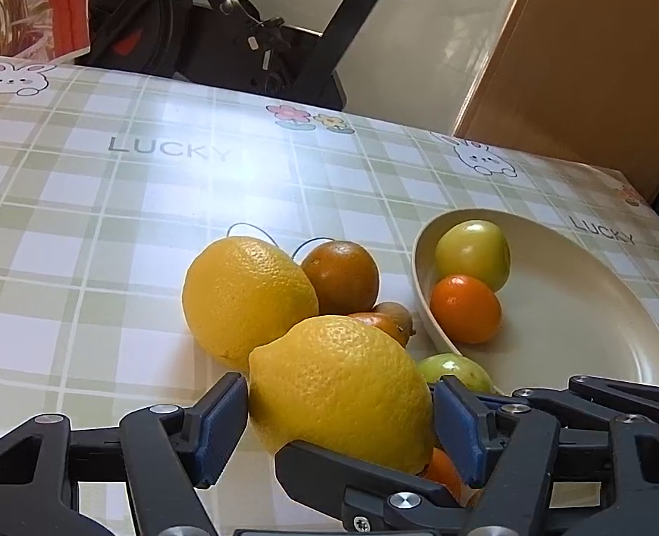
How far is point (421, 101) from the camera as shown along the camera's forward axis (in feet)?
4.638

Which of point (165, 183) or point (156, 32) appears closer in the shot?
point (165, 183)

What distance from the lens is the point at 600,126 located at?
0.644 metres

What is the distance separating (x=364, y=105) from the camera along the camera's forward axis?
141.4 centimetres

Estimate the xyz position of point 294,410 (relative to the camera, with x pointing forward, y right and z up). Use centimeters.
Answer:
(14.1, -1.0, -3.9)

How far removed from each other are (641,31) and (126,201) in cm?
64.3

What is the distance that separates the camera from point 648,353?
0.310 m

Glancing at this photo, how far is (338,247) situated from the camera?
10.31 inches

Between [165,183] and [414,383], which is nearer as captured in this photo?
[414,383]

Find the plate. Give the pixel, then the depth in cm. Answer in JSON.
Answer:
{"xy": [595, 305], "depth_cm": 35.0}

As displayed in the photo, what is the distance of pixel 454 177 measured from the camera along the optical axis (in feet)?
1.504

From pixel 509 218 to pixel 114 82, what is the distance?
0.347m

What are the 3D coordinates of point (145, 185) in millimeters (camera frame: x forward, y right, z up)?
(317, -117, 52)

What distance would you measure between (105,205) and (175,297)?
0.277 ft

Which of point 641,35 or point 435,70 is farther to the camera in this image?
point 435,70

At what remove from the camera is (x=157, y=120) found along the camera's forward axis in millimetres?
382

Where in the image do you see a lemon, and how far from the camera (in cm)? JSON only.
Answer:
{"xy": [342, 398], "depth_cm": 13.9}

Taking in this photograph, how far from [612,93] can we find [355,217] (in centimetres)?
48.7

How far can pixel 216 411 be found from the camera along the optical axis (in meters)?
0.115
